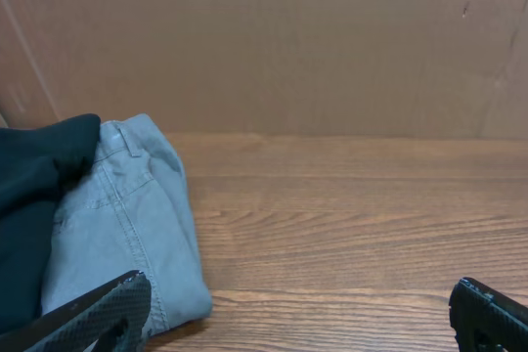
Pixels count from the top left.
Which one is closer to the fingertips here, the grey cloth at (124,230) or the dark cloth at (40,157)?
the grey cloth
